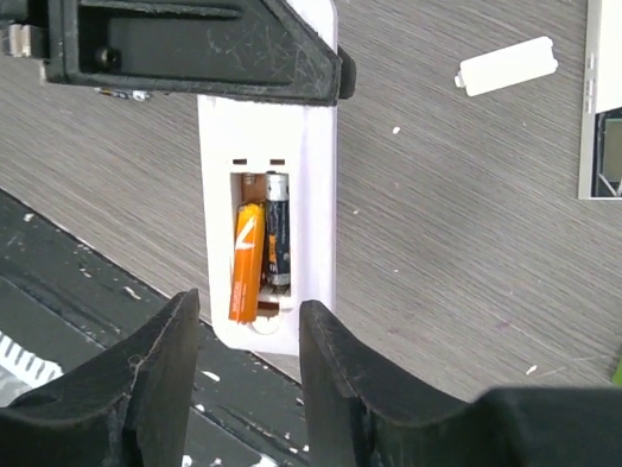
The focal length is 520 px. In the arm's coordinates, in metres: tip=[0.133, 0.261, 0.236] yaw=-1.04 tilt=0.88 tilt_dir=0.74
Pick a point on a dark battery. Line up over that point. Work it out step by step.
Dark battery: pixel (277, 232)
Spot straight below the gripper: (276, 293)
Offset right in the image ≈ 0.002 m
Offset up in the image ≈ 0.023 m
Image right, in the arm's axes = (cos(yaw), sin(yaw)) = (cos(-1.04), sin(-1.04)) = (0.506, -0.862)
Image up, in the arm's axes = (-sin(yaw), cos(yaw)) = (0.862, 0.506)
Move = offset right × image right + offset up × image up = 0.002 × (0.506, -0.862) + 0.023 × (0.862, 0.506) = (0.021, 0.010) m
Goal = tip + move = (0.133, 0.261) + (0.021, 0.010) = (0.154, 0.271) m
Distance to move = √(0.021² + 0.010²) = 0.023 m
Already lined up (within 0.02 m)? 0.023 ≥ 0.02, so no
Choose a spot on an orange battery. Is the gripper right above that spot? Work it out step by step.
Orange battery: pixel (247, 262)
Spot straight below the gripper: (276, 293)
Offset right in the image ≈ -0.009 m
Offset up in the image ≈ 0.012 m
Image right, in the arm's axes = (cos(yaw), sin(yaw)) = (cos(-1.04), sin(-1.04)) = (0.506, -0.862)
Image up, in the arm's axes = (-sin(yaw), cos(yaw)) = (0.862, 0.506)
Move = offset right × image right + offset up × image up = -0.009 × (0.506, -0.862) + 0.012 × (0.862, 0.506) = (0.006, 0.014) m
Goal = tip + move = (0.133, 0.261) + (0.006, 0.014) = (0.139, 0.275) m
Distance to move = √(0.006² + 0.014²) = 0.015 m
Lined up (within 0.02 m)? 0.015 < 0.02, so yes
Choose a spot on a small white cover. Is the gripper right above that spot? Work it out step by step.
Small white cover: pixel (503, 65)
Spot straight below the gripper: (276, 293)
Offset right in the image ≈ 0.115 m
Offset up in the image ≈ 0.135 m
Image right, in the arm's axes = (cos(yaw), sin(yaw)) = (cos(-1.04), sin(-1.04)) = (0.506, -0.862)
Image up, in the arm's axes = (-sin(yaw), cos(yaw)) = (0.862, 0.506)
Move = offset right × image right + offset up × image up = 0.115 × (0.506, -0.862) + 0.135 × (0.862, 0.506) = (0.175, -0.031) m
Goal = tip + move = (0.133, 0.261) + (0.175, -0.031) = (0.308, 0.230) m
Distance to move = √(0.175² + (-0.031)²) = 0.178 m
Lined up (within 0.02 m)? 0.178 ≥ 0.02, so no
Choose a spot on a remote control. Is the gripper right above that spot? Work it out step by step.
Remote control: pixel (267, 131)
Spot straight below the gripper: (276, 293)
Offset right in the image ≈ 0.001 m
Offset up in the image ≈ 0.056 m
Image right, in the arm's axes = (cos(yaw), sin(yaw)) = (cos(-1.04), sin(-1.04)) = (0.506, -0.862)
Image up, in the arm's axes = (-sin(yaw), cos(yaw)) = (0.862, 0.506)
Move = offset right × image right + offset up × image up = 0.001 × (0.506, -0.862) + 0.056 × (0.862, 0.506) = (0.049, 0.027) m
Goal = tip + move = (0.133, 0.261) + (0.049, 0.027) = (0.182, 0.288) m
Distance to move = √(0.049² + 0.027²) = 0.056 m
Lined up (within 0.02 m)? 0.056 ≥ 0.02, so no
